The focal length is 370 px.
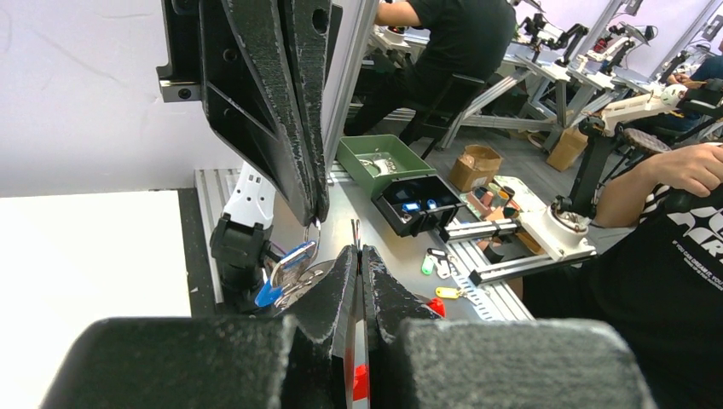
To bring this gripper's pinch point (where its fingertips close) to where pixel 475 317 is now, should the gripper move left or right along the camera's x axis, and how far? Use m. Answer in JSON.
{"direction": "right", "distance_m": 0.213}

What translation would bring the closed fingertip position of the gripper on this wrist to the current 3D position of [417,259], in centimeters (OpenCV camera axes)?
(11.0, 9.0, 63.8)

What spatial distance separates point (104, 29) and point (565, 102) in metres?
3.659

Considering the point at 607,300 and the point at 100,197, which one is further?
the point at 607,300

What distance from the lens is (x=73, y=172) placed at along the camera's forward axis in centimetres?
68.4

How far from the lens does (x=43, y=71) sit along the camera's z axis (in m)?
0.565

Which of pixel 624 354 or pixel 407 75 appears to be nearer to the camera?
pixel 624 354

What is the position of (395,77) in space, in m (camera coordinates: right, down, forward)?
(0.162, -0.732, 2.060)

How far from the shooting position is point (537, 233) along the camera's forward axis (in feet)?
3.035

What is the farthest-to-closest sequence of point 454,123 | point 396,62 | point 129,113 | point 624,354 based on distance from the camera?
point 454,123 → point 396,62 → point 129,113 → point 624,354

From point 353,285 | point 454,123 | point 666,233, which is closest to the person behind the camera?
point 353,285

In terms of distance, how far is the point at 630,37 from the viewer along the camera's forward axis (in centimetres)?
306.5

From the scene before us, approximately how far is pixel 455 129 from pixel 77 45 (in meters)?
2.693

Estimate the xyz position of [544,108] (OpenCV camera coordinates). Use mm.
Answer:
(1834, -1026, 3778)

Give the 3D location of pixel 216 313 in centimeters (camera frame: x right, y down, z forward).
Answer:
(-23.2, 16.2, 56.8)

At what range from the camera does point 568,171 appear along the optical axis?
3.653 m

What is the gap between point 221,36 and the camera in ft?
0.514

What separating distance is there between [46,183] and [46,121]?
0.130 meters

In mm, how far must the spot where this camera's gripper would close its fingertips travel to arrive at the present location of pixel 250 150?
74

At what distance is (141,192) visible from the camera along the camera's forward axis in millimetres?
706

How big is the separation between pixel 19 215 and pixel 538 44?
3.148 metres

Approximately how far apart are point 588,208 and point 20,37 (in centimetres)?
112.5

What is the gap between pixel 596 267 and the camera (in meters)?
0.921

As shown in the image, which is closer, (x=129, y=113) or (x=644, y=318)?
(x=129, y=113)

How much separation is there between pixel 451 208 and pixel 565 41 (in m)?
2.544

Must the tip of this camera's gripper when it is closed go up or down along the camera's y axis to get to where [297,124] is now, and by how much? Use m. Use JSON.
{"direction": "up", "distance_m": 0.051}

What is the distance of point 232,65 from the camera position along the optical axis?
0.538 feet
